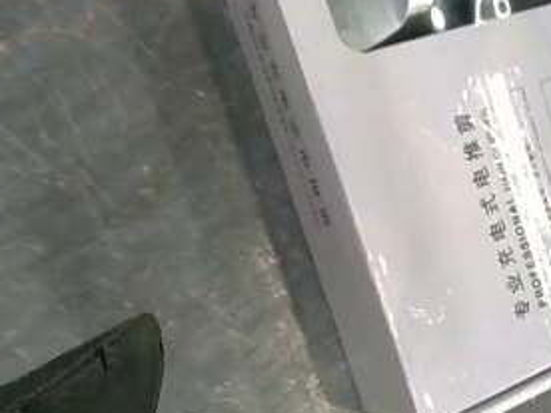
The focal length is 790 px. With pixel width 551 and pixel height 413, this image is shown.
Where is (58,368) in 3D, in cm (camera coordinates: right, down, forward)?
(-3.1, 2.4, 11.9)

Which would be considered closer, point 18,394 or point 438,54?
point 18,394

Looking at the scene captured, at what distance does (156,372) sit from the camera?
0.500 ft

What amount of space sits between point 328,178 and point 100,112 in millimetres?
98

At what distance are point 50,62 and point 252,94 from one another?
0.265 feet

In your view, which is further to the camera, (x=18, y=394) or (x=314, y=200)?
(x=314, y=200)

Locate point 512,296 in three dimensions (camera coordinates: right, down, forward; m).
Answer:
(0.094, 0.036, 0.302)

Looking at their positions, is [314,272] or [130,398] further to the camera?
[314,272]

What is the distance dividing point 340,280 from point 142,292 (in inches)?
3.14

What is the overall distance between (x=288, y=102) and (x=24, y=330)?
133 millimetres

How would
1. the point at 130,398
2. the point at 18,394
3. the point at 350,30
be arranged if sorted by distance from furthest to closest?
1. the point at 350,30
2. the point at 130,398
3. the point at 18,394

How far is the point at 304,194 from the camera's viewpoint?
0.325 meters

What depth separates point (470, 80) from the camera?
1.002ft

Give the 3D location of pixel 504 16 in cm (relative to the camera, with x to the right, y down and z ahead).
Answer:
(9.3, -7.8, 31.3)

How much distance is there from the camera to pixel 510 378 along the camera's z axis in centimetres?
29.9

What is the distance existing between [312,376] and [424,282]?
7.8 centimetres

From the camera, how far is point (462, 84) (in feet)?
0.997

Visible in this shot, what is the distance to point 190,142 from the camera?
336mm

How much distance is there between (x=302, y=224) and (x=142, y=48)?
9.8 centimetres

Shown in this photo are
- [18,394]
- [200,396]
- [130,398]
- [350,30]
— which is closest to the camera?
[18,394]

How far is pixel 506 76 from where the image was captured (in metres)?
0.310

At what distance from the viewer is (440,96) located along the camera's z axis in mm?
301

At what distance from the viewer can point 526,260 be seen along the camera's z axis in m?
0.305
